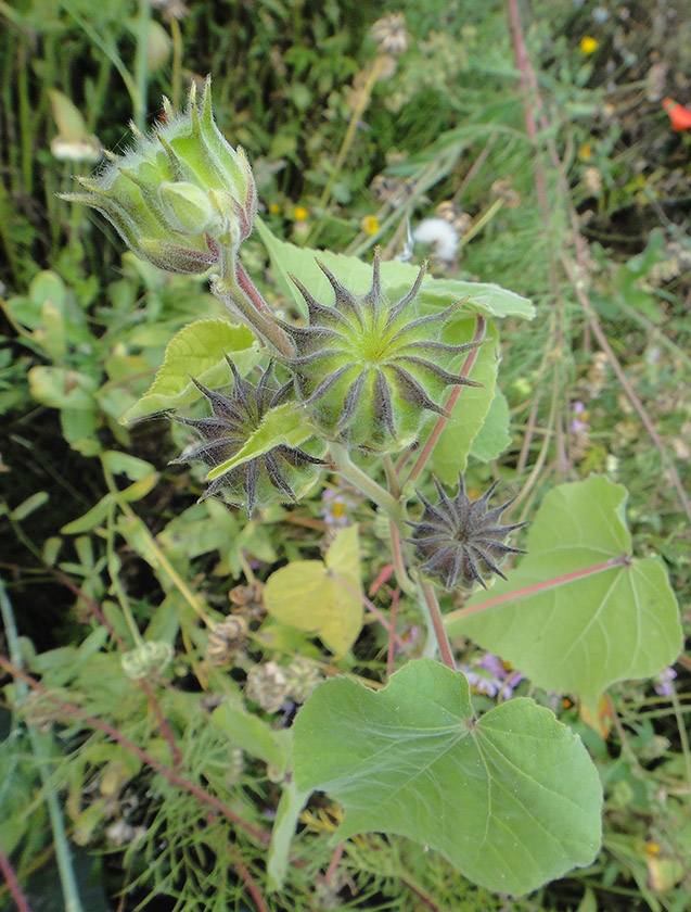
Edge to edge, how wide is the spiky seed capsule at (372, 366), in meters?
Something like 0.023 m.
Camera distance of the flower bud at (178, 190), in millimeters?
Estimated at 87 mm.
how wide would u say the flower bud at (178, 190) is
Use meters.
The flower bud at (178, 190): about 0.017 m.
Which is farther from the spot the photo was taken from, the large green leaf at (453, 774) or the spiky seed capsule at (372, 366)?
Probably the large green leaf.
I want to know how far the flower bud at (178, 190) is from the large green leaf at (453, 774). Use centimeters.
About 9.3 cm, straight-line.
